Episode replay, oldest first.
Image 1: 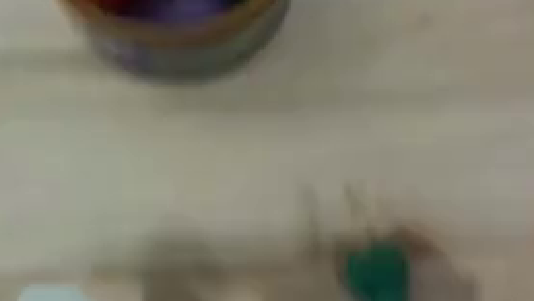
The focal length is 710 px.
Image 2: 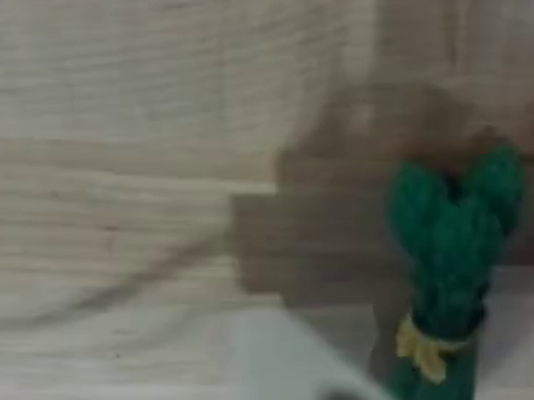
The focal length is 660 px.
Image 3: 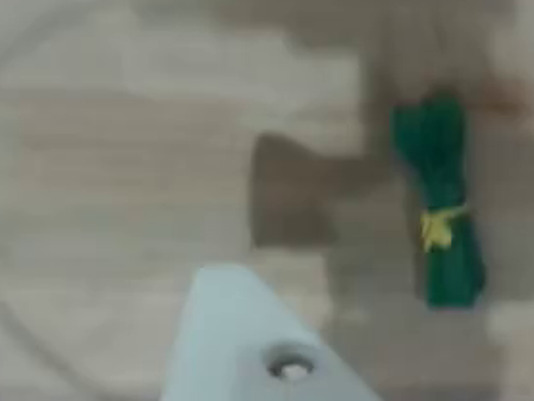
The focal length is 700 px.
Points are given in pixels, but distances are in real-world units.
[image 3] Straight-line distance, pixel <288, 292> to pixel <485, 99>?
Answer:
136 millimetres
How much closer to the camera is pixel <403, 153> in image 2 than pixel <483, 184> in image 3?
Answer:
164 millimetres
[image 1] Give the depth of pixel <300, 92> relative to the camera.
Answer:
444 millimetres
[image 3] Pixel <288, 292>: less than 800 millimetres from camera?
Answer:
yes
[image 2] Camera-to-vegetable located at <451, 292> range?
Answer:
188 millimetres
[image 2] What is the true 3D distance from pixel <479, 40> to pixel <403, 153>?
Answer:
33 millimetres
